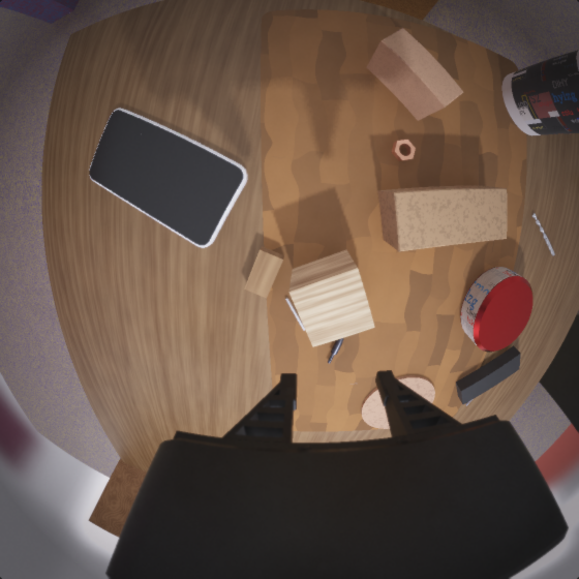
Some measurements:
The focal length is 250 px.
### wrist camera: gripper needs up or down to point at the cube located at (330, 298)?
up

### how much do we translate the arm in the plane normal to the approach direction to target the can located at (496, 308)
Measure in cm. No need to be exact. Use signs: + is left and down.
-16, -1

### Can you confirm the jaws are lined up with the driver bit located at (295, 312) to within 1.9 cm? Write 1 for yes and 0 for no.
0

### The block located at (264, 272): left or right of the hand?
left

